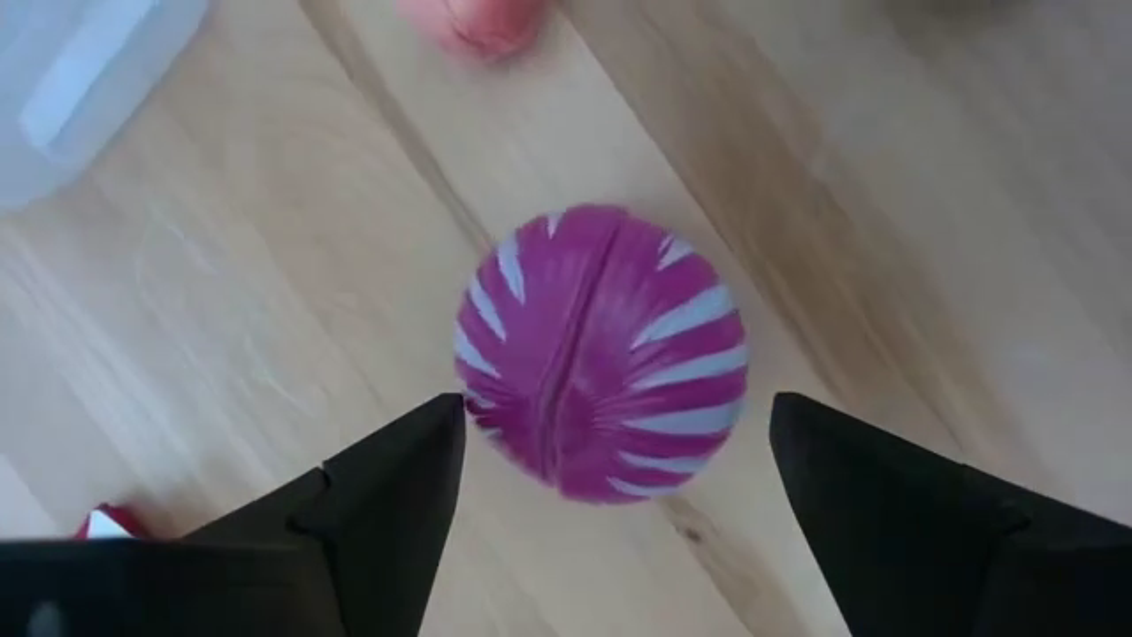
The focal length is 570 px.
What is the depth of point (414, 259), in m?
0.138
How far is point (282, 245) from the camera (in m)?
0.147
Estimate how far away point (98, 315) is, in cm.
16.9
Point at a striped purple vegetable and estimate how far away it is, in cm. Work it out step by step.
Location: (604, 347)
Edges: (488, 258), (717, 450)
Span in pixels = √((717 - 488)² + (450 - 258)²) = 299 px
True span ≈ 5.2 cm
Depth = focal length × true span / span in pixels = 570 × 5.2 / 299 = 9.9 cm
